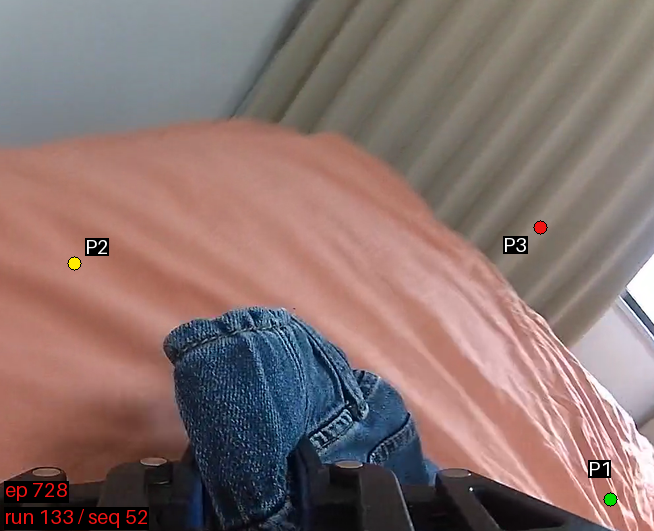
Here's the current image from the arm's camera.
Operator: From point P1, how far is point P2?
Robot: Just about 779 mm.
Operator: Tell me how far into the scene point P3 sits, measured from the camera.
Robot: About 1550 mm from the camera.
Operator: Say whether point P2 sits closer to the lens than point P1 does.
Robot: Yes.
